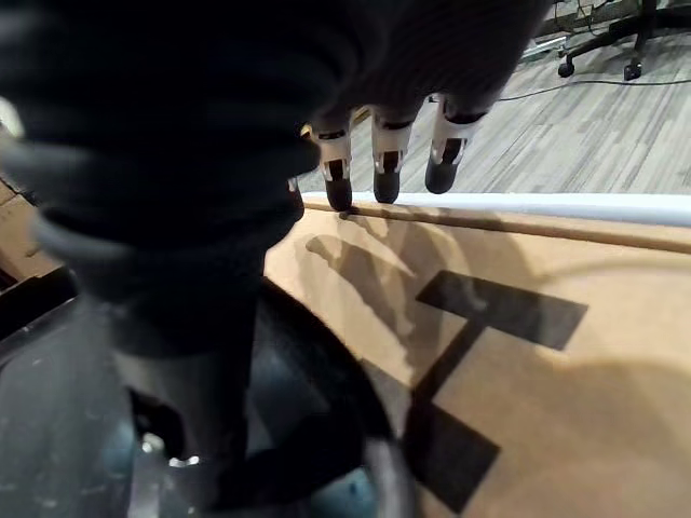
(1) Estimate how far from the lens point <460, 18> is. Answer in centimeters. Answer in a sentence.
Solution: Point <460, 18> lies at roughly 6.8cm from the camera.
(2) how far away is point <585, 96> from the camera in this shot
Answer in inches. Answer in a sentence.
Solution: The distance between the lens and point <585, 96> is 57.2in.
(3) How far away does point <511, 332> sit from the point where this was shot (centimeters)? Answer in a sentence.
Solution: The camera sees point <511, 332> at a depth of 11.4cm.
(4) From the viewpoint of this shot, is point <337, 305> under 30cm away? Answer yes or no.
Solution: yes
